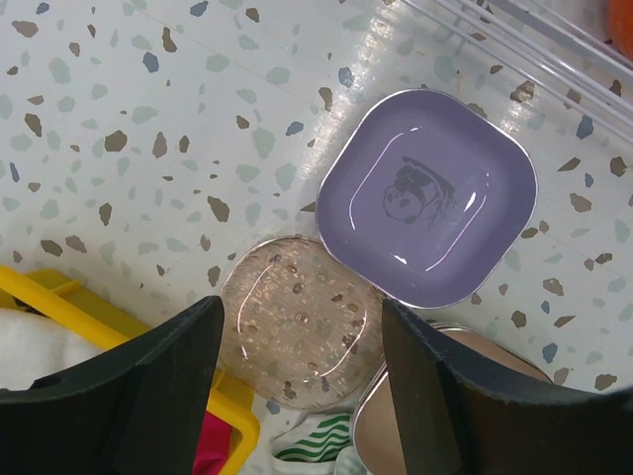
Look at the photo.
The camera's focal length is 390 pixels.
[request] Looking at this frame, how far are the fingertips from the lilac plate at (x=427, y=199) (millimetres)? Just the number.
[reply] 201
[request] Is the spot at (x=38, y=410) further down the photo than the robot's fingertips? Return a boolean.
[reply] true
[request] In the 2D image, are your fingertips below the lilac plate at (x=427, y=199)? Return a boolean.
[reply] true
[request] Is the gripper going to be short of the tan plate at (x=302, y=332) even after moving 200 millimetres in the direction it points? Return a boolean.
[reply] false
